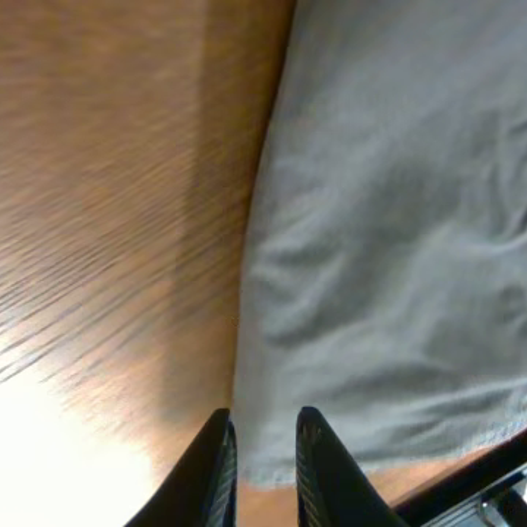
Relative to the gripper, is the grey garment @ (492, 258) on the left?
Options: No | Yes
No

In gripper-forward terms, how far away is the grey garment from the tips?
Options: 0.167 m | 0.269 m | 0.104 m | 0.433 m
0.104 m

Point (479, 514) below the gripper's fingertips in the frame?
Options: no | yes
yes

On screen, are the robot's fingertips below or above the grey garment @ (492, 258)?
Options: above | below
below

